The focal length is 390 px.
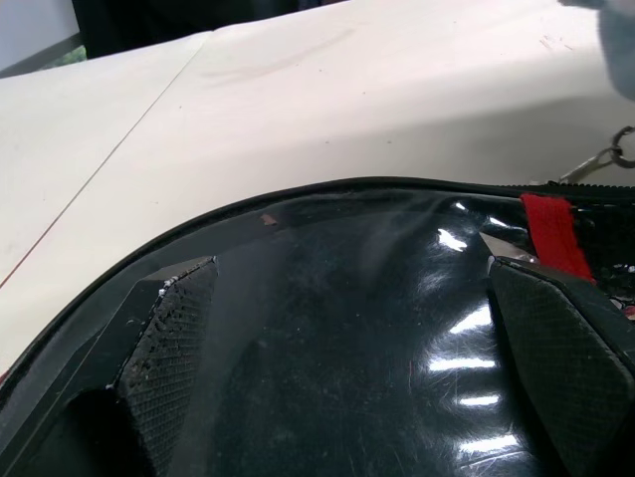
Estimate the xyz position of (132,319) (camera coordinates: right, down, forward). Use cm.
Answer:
(-3.2, 1.4, 6.7)

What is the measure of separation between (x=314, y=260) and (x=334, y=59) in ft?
0.734

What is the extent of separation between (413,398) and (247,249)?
0.074 m

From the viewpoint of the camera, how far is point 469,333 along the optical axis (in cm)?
9.6

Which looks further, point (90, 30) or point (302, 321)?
point (90, 30)

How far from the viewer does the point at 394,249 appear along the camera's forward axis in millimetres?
123

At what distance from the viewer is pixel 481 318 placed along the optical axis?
9.6 cm

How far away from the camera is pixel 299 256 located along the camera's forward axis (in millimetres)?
133

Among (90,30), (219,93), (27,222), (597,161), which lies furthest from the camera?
(90,30)

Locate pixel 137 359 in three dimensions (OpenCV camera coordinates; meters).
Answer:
(-0.028, 0.019, 0.062)

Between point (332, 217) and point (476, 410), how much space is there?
0.243ft

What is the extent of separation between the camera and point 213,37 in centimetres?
44.7

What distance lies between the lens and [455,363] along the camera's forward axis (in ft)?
0.318

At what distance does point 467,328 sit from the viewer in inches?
3.79

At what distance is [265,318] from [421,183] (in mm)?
67

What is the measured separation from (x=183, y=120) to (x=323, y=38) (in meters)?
0.156

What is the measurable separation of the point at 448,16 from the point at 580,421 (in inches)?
13.04

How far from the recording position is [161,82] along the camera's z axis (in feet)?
1.197

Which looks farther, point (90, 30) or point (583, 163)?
point (90, 30)

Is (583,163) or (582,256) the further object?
(583,163)

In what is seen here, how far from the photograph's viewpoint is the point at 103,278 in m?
0.140

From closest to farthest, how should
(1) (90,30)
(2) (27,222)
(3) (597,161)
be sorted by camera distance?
1. (3) (597,161)
2. (2) (27,222)
3. (1) (90,30)

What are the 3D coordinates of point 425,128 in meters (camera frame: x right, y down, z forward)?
(0.052, -0.053, 0.190)
